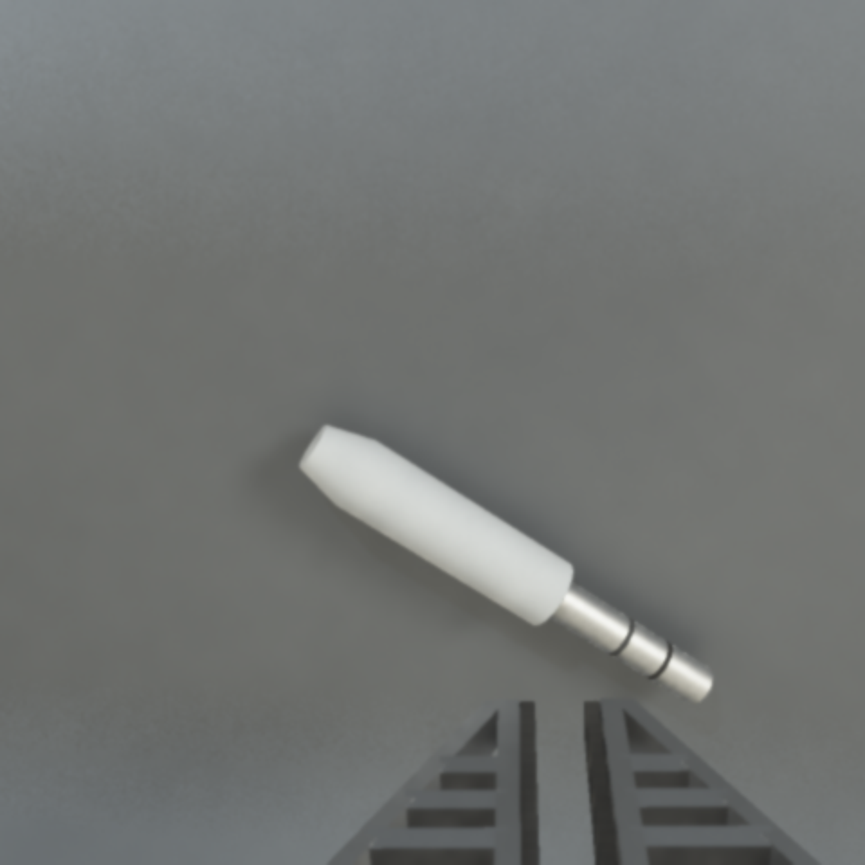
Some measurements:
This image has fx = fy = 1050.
In the wrist cam, what up/down offset separates the end effector's pointing axis from the plug in mm?
Up: 8 mm
For a student exercise: find the displacement, in the gripper frame, from the fingertips to the surface at (159, 723). Report lengths in mm.
Left: 65 mm, down: 32 mm and forward: 35 mm
Which direction, left or right, aligns the end effector with the surface at (38, 80)?
Left
Forward gap along the gripper's pointing direction between gripper tips and the plug in mm?
Around 24 mm
Side offset from my fingertips to the plug in mm?
Left: 9 mm
Left/right offset of the surface at (500, 107) with respect to the end effector in mm?
Left: 7 mm
How far does the surface at (500, 107) lie from the point of view of this shot in mm?
Around 130 mm
